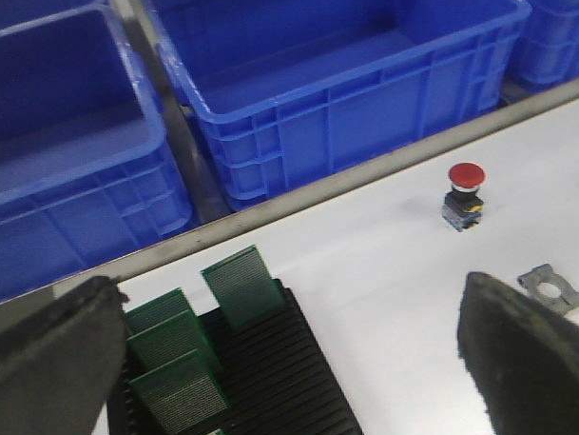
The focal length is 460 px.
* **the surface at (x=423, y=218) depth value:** 0.58 m
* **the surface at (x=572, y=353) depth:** 0.07 m
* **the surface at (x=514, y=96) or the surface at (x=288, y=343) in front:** the surface at (x=288, y=343)
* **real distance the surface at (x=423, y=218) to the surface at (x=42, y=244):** 0.44 m
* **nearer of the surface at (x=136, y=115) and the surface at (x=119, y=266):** the surface at (x=119, y=266)
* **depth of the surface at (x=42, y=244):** 0.50 m
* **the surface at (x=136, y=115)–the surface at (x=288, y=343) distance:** 0.46 m
